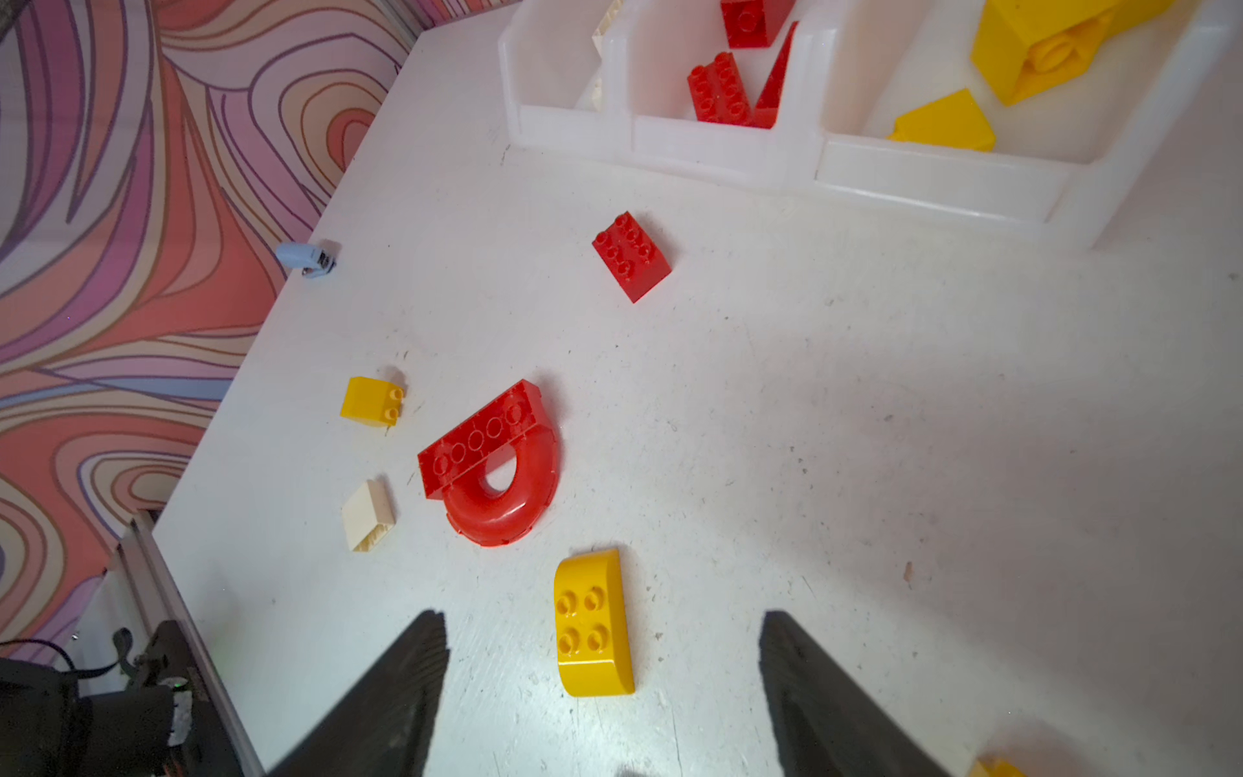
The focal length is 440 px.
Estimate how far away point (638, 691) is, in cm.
21.6
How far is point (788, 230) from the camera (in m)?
0.258
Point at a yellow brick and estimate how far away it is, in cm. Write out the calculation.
Location: (593, 643)
Edge pixels: (556, 628), (625, 620)
Apparent size = √((625 − 556)² + (628 − 620)²) = 69 px
True size ≈ 3.6 cm
Depth = focal length × true size / apparent size = 440 × 3.6 / 69 = 23.0 cm
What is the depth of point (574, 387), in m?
0.296
